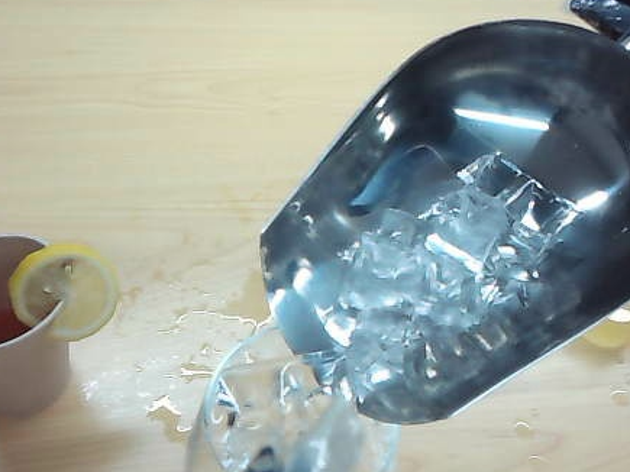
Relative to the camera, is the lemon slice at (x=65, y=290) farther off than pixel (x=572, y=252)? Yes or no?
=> yes
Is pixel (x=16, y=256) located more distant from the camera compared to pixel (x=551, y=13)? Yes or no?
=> no
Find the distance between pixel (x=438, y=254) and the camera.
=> 9.2 inches
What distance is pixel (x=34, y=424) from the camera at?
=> 15.8 inches
